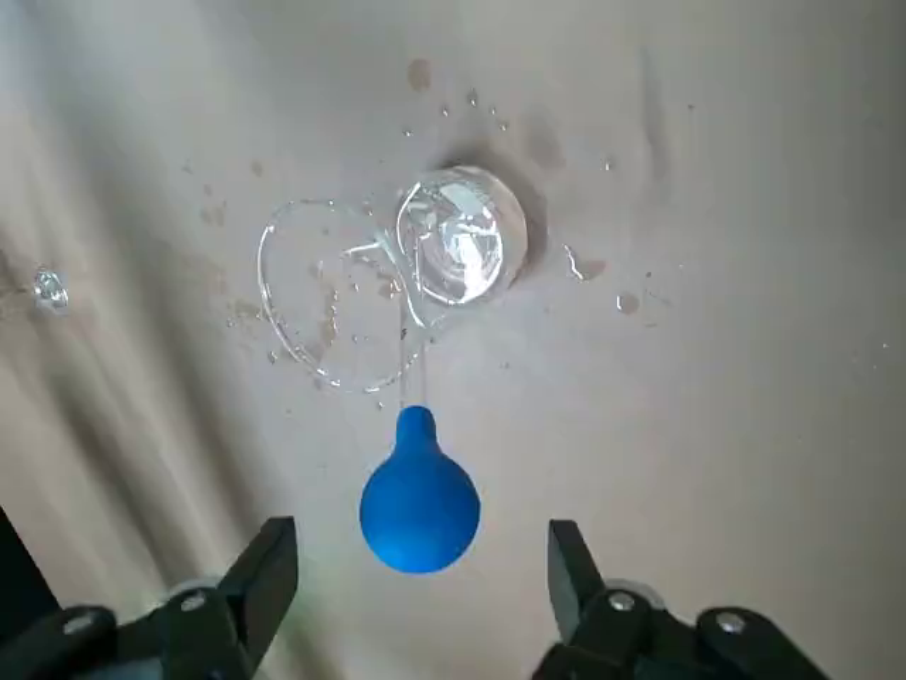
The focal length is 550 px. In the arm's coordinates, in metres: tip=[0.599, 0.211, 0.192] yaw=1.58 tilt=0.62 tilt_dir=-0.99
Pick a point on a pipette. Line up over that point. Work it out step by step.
Pipette: at (421, 503)
Spot straight below the gripper: (424, 534)
Error right in the picture ≈ 0.003 m
Error up in the picture ≈ 0.017 m
Picture right, in the arm's axes = (cos(yaw), sin(yaw)) = (cos(1.58), sin(1.58)) = (-0.009, 1.000)
Picture up, in the arm's axes = (-sin(yaw), cos(yaw)) = (-1.000, -0.009)
Move = error right × picture right + error up × picture up = 0.003 × (-0.009, 1.000) + 0.017 × (-1.000, -0.009) = (-0.017, 0.003) m
Goal = tip + move = (0.599, 0.211) + (-0.017, 0.003) = (0.582, 0.214) m
Length of the move = √((-0.017)² + 0.003²) = 0.017 m
Lined up before moving (within 0.02 m)? 0.017 < 0.02, so yes
